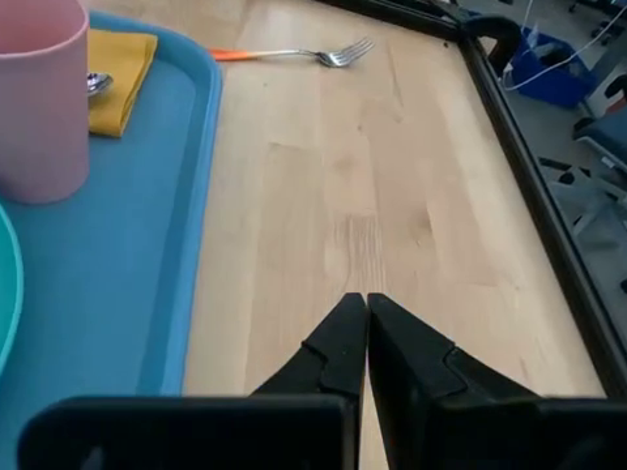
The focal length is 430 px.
Question: Tell me the horizontal and vertical moves to align the end effector with the pink cup. Answer in cm. Reply in plain English.
Answer: Correction is 16.2 cm to the left and 4.6 cm up.

Question: What planar nudge makes the fingers point straight at the yellow napkin @ (x=120, y=51) (cm)? Reply in plain English.
Answer: Needs 18.0 cm to the left and 7.9 cm up to point at the yellow napkin @ (x=120, y=51).

Question: The gripper tips — how far from the fork (cm)? Reply in plain English.
Answer: Approximately 42.8 cm.

Question: i need the depth for the pink cup
Answer in cm. Reply in plain English.
Answer: Close to 20.1 cm.

